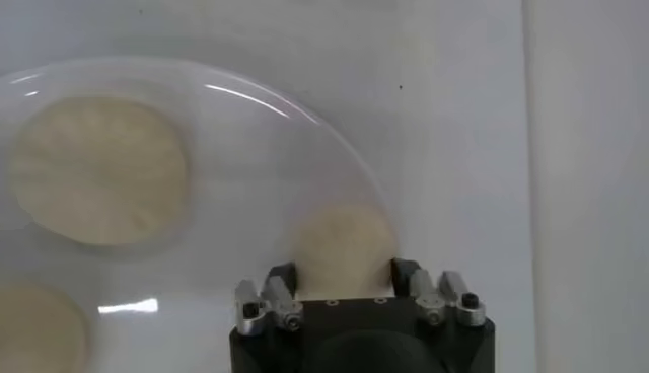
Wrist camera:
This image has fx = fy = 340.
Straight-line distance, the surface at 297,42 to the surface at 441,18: six inches.
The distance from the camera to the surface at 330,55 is eleven inches.
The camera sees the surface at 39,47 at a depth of eight inches.
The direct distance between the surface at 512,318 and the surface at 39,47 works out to eighteen inches.
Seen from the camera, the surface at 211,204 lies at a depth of ten inches.
